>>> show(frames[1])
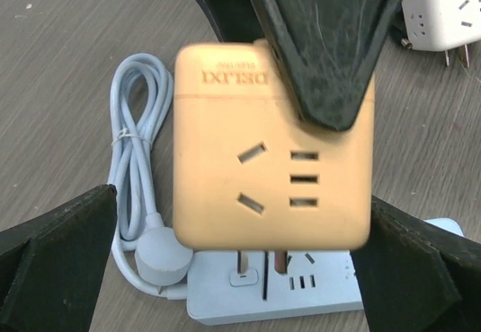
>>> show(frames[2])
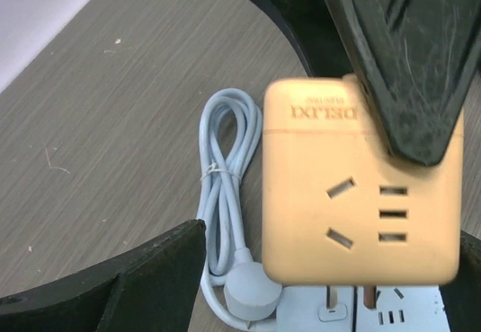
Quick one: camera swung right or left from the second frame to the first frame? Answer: right
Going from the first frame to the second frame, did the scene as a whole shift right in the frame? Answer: yes
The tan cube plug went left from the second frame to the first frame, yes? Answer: yes
